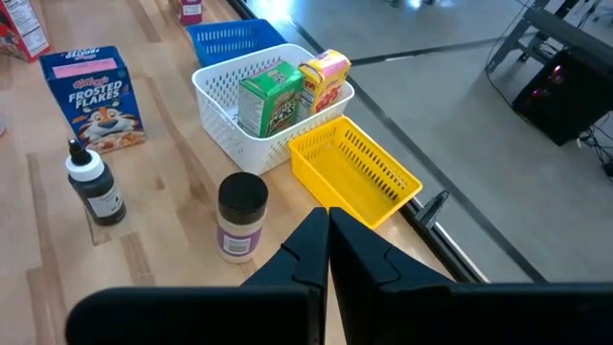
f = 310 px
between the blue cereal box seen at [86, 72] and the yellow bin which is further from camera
yellow bin
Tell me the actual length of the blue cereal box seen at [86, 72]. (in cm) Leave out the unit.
12.5
